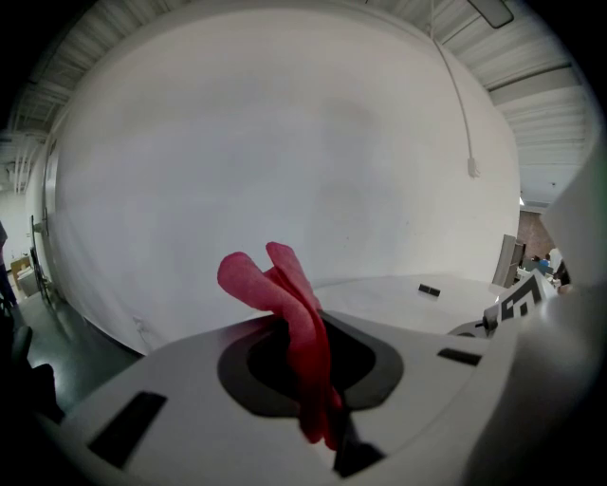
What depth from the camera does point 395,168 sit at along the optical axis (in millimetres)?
401

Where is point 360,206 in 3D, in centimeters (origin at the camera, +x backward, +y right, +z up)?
(-41.7, 17.3, 11.1)

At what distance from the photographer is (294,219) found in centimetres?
39.7

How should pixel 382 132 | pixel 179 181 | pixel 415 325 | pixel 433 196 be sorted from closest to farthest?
pixel 415 325 < pixel 179 181 < pixel 382 132 < pixel 433 196

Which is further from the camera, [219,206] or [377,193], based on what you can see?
[377,193]

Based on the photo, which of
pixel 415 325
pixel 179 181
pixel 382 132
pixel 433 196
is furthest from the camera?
pixel 433 196

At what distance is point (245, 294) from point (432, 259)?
730 mm

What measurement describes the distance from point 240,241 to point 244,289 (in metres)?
0.330

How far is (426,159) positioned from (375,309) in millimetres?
573

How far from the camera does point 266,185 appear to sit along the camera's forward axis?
36.5cm

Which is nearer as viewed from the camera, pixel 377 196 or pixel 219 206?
pixel 219 206

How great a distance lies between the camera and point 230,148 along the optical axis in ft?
1.069

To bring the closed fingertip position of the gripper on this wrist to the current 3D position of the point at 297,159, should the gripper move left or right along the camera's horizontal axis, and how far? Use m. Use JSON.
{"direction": "left", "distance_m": 0.028}

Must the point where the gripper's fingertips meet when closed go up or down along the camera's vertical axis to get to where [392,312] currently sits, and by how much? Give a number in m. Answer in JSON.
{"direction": "down", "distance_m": 0.118}

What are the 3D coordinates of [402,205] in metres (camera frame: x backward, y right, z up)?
(-0.434, 0.341, 0.129)

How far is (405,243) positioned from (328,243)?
11.98 inches

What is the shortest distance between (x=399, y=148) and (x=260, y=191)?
484 millimetres

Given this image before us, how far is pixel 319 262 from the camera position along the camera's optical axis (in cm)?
43.4

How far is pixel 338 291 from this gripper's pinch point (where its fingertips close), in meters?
0.296

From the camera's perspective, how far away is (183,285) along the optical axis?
0.383 metres

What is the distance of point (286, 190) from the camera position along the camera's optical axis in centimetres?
37.6

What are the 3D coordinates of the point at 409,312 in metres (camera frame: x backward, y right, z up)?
(-0.291, 0.263, -0.177)

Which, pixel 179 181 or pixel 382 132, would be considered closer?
pixel 179 181

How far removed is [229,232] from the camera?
0.375 metres

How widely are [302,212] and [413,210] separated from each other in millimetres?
412

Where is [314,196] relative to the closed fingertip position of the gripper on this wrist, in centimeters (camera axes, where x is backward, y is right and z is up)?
(-28.1, 2.0, 18.4)

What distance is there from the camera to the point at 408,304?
325 mm
